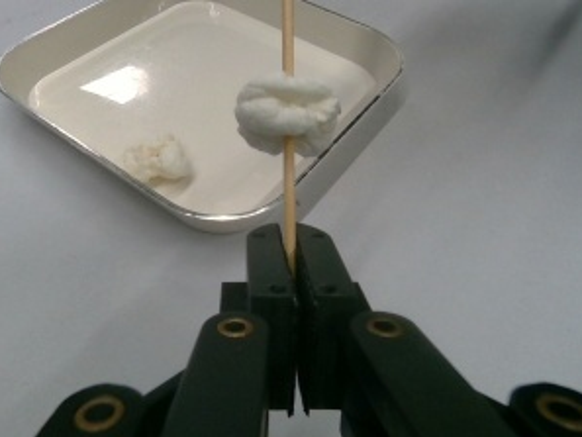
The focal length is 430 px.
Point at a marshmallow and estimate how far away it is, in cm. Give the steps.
Pixel: (285, 104)
Opposite edges: (238, 105), (334, 125)
Apparent size = √((334 − 238)² + (125 − 105)²) = 98 px
Physical size ≈ 2.3 cm
Distance = focal length × physical size ÷ apparent size = 430 × 2.3 ÷ 98 = 10.1 cm
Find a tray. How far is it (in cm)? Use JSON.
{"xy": [130, 73], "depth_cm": 21.6}
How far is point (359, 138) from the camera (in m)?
0.20
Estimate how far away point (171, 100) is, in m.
0.20
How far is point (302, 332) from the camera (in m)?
0.08
